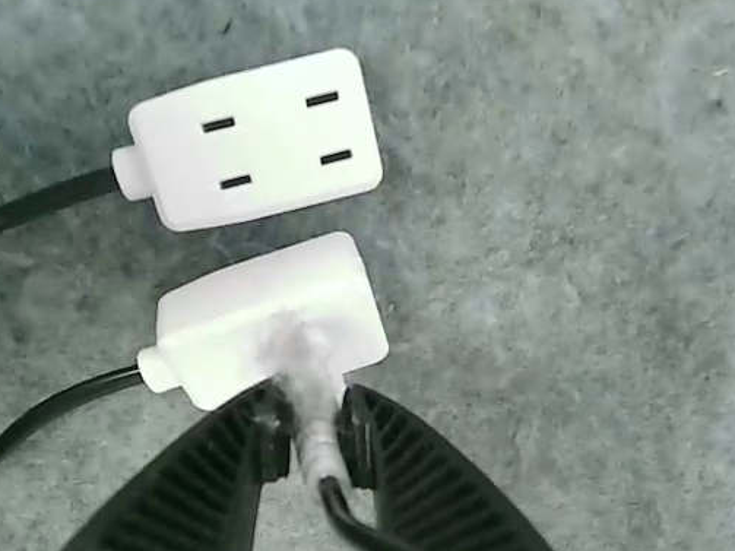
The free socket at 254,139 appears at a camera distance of 12.6 centimeters.
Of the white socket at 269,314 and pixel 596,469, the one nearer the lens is the white socket at 269,314.
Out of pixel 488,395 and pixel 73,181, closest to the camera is pixel 73,181.
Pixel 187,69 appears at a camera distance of 13.8 centimeters.
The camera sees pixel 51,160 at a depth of 14.3 centimeters.
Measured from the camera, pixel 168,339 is 14.1 centimeters away.
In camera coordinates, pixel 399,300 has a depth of 15.8 centimeters.
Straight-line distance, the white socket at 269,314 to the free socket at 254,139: 3.7 centimeters.
